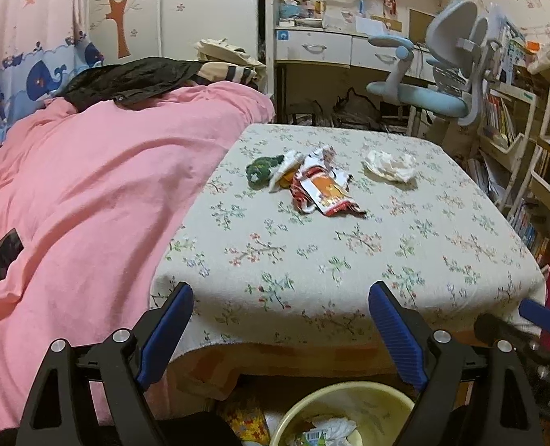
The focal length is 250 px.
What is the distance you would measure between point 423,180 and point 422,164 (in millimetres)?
80

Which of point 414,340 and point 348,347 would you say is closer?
point 414,340

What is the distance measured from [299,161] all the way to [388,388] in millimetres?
358

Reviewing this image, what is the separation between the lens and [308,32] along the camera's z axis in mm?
1040

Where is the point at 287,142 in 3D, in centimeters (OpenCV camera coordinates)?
(2.7, -17.1, 50.5)

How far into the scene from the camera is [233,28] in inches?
39.85

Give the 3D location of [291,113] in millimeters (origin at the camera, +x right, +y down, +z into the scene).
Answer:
(120, -787, 1672)

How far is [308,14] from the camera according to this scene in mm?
1183

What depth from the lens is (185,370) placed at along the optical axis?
0.259 metres

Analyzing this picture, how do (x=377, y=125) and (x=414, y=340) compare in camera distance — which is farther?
(x=377, y=125)

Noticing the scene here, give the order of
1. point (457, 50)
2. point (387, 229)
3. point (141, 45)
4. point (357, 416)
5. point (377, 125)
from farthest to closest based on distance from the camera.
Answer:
1. point (377, 125)
2. point (141, 45)
3. point (457, 50)
4. point (357, 416)
5. point (387, 229)

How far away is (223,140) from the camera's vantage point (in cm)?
50.7

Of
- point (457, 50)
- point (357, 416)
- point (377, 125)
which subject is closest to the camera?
point (357, 416)

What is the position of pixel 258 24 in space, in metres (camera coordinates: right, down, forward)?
(-0.095, -1.062, 1.017)

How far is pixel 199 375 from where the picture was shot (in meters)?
0.292

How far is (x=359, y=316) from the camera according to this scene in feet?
0.680

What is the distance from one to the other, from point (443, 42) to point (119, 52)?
1.707 m

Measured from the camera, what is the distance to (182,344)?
0.736 ft

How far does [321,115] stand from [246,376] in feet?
5.322

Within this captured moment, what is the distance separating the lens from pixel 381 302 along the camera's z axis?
9.7cm

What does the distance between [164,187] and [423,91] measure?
86.6 centimetres

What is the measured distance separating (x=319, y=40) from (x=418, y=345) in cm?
143.9

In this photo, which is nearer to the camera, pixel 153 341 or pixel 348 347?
pixel 153 341
